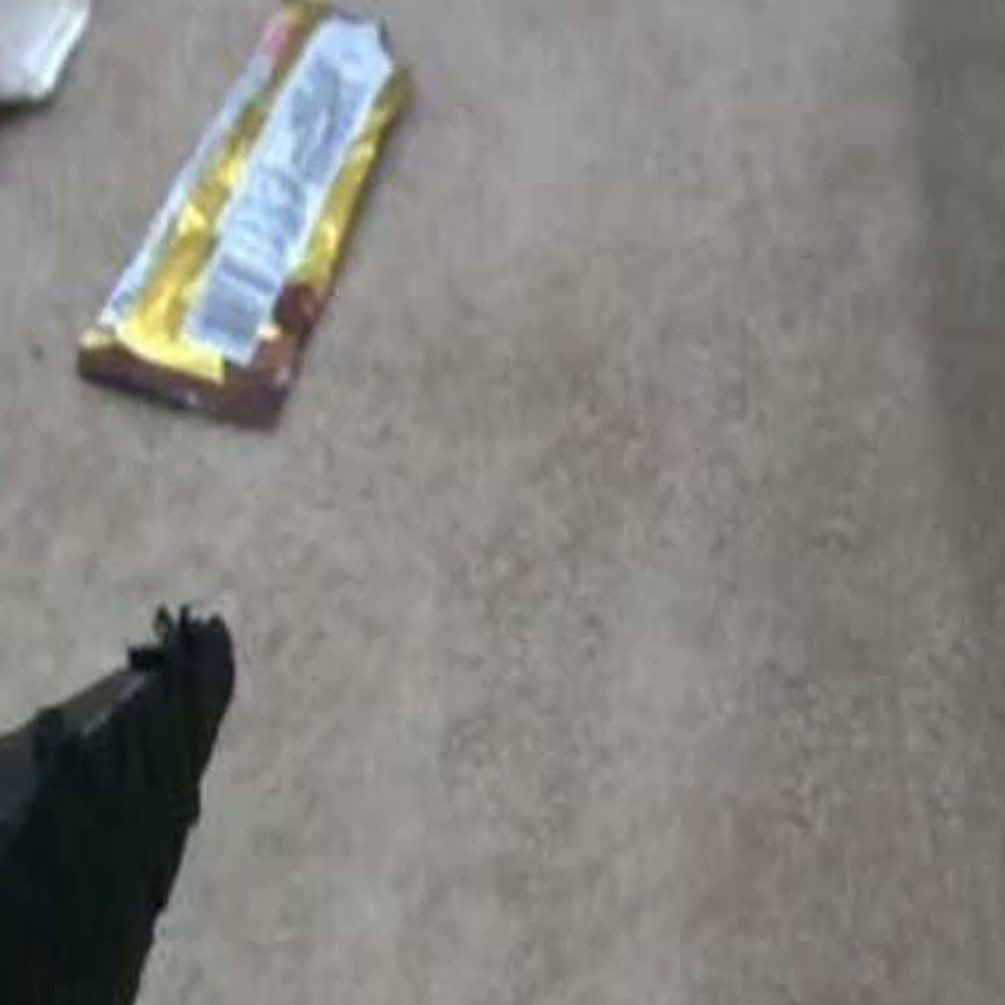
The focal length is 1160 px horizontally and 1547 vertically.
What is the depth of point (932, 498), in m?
0.40
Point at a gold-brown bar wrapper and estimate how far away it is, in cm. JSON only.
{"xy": [216, 304], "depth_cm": 41.6}
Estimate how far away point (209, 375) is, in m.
0.40
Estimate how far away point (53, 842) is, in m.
0.09
